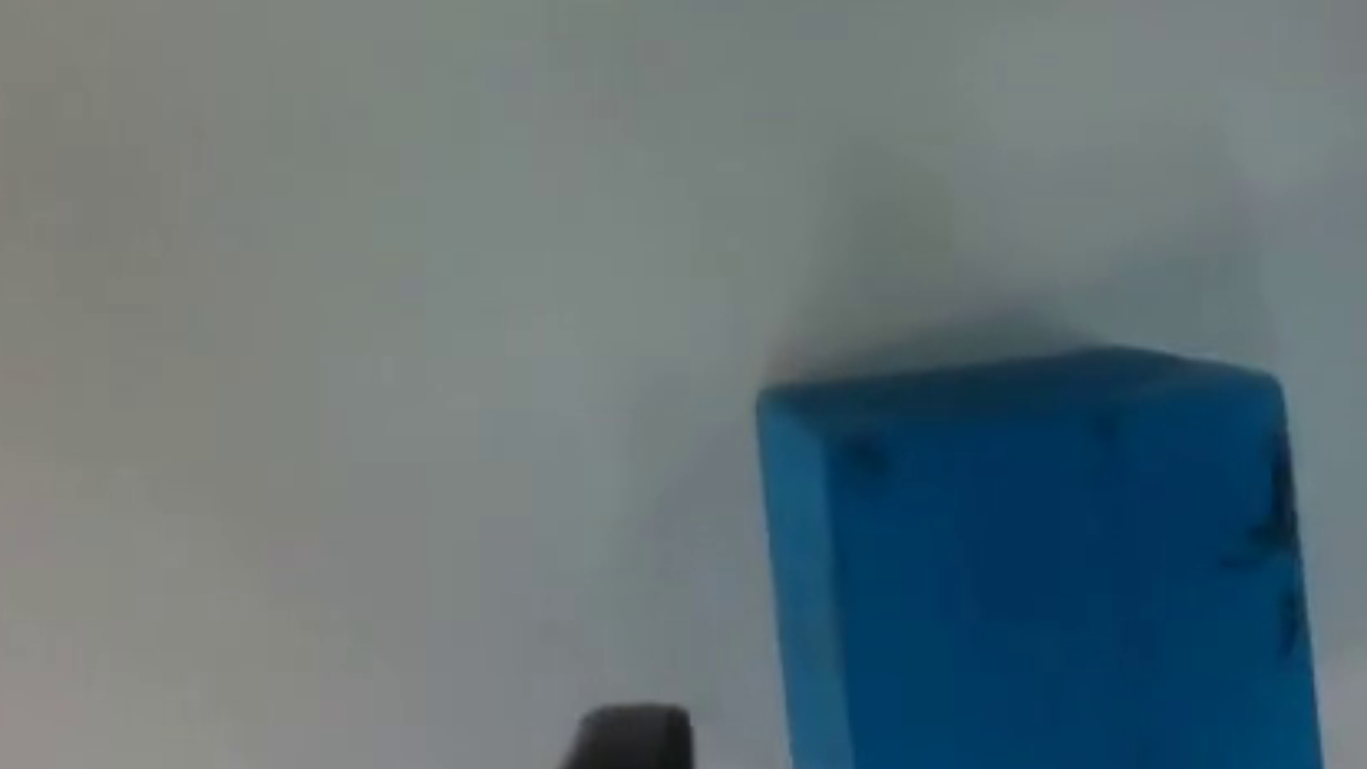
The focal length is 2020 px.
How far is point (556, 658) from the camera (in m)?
0.24
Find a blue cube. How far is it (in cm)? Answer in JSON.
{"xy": [1048, 661], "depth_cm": 20.7}
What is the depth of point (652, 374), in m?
0.25
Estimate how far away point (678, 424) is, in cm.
24.6
